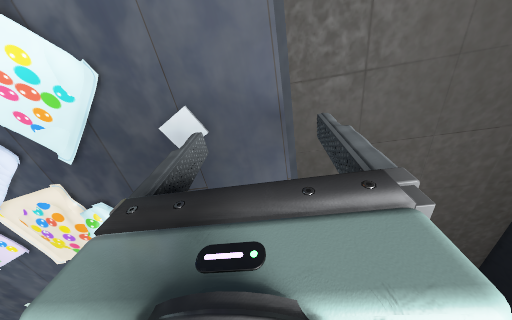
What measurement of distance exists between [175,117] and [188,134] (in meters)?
0.025

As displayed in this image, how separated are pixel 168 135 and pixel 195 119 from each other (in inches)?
1.74

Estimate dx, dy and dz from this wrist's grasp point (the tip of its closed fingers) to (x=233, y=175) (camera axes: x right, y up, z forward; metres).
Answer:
(-0.035, -0.047, 0.084)

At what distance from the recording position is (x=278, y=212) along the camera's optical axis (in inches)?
2.44

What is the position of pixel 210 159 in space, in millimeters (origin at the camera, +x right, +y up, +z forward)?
(-62, 1, 257)

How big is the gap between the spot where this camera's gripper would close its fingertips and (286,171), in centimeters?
9.5

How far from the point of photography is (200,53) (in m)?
0.193

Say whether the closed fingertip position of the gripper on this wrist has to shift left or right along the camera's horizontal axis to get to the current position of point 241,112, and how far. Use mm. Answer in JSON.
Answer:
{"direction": "left", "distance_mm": 20}

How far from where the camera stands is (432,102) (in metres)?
0.957

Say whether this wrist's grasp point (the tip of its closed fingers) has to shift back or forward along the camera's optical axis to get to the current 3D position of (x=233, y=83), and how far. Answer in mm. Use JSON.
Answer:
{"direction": "forward", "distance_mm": 22}

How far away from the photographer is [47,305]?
4.8 centimetres

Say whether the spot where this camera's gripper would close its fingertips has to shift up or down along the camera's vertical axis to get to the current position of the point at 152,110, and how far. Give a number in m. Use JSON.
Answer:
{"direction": "up", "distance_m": 0.035}

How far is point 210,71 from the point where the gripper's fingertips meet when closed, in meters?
0.089

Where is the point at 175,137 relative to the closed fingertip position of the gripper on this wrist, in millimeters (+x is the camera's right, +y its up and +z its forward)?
(-106, 4, 56)

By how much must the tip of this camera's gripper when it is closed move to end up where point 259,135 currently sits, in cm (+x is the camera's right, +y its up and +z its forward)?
(0.1, 0.6, 5.2)

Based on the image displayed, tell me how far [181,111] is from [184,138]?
0.035 meters

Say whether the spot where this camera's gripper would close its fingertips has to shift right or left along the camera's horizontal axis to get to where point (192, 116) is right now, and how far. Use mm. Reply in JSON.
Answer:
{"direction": "left", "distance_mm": 79}

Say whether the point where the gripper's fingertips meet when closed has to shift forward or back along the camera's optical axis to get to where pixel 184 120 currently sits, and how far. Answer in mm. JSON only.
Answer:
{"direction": "forward", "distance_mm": 43}

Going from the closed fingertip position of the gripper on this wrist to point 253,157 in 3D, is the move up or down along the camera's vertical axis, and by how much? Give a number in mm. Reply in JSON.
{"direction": "down", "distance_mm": 22}

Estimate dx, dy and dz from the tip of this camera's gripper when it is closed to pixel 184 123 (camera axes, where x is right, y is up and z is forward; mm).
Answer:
(-91, 20, 45)
